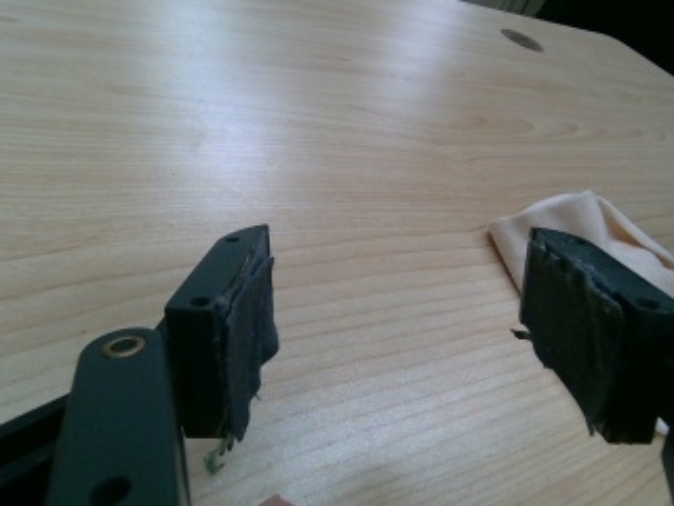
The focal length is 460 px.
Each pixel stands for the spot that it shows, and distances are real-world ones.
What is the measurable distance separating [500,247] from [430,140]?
82 mm

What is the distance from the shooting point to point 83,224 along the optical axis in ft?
0.47

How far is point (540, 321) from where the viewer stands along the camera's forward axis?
0.09 metres

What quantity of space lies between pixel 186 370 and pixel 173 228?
0.09 m

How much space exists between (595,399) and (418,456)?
0.06m

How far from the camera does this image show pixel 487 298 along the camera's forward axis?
17.3 cm

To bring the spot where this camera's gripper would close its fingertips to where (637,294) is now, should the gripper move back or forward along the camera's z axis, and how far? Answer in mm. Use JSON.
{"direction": "back", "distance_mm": 43}

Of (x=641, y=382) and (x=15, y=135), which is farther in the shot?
(x=15, y=135)

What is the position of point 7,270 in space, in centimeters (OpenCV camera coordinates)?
(-8.9, 0.5, 12.6)

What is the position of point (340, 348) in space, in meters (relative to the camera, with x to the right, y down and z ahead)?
(0.001, 0.029, 0.139)

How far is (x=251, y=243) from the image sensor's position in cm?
9.1

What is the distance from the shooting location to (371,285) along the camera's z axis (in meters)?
0.16

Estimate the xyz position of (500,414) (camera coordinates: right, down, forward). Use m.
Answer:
(0.050, 0.050, 0.138)

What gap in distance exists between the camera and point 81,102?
186mm

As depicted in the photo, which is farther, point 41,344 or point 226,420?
point 41,344

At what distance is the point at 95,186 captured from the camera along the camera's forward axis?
0.16 m

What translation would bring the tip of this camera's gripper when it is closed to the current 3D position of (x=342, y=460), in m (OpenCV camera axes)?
(-0.013, 0.045, 0.002)

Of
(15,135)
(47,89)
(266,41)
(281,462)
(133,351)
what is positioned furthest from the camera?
(266,41)

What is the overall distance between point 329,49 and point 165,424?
28.7cm

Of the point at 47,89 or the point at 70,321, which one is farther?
the point at 47,89

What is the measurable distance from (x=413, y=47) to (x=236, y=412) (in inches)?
13.20

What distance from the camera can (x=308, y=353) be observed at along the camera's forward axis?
0.13 m

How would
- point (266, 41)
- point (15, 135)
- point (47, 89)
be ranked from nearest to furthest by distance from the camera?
point (15, 135)
point (47, 89)
point (266, 41)

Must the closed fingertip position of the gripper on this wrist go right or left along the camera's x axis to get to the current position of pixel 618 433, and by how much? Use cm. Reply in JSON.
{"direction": "right", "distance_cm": 3.2}

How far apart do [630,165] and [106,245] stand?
330 mm

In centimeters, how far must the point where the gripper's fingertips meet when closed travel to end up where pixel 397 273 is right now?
5.6

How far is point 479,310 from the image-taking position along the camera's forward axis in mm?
167
